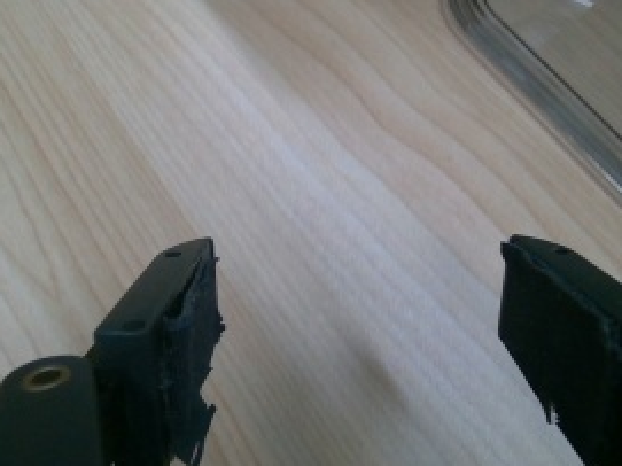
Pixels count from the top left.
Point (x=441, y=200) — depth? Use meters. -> 0.155 meters
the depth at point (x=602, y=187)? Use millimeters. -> 168 millimeters
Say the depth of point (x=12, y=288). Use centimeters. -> 12.4 centimeters
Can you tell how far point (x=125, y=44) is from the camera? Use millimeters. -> 159 millimeters
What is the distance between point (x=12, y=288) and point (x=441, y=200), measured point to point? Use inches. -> 4.8 inches
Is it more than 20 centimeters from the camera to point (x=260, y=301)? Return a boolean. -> false
